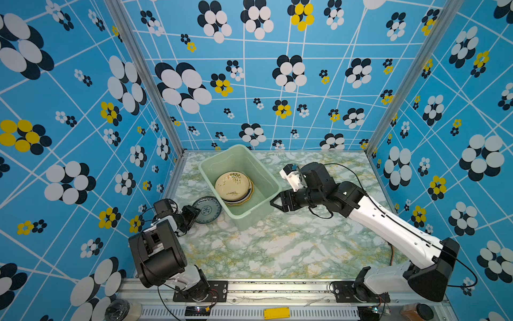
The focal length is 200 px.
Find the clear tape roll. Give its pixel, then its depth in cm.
(119, 309), 62.8 cm
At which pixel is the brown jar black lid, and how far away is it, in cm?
(414, 311), 64.4 cm
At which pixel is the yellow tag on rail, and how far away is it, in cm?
(277, 313), 70.2 cm
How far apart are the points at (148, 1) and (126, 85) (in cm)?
31.0
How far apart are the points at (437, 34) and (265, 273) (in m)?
1.14
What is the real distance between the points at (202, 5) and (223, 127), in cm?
54.8
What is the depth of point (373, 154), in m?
1.22
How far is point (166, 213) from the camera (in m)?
0.74
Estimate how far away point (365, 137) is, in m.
1.18
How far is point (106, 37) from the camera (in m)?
0.69
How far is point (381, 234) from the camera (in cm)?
46.3
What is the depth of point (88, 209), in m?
0.62
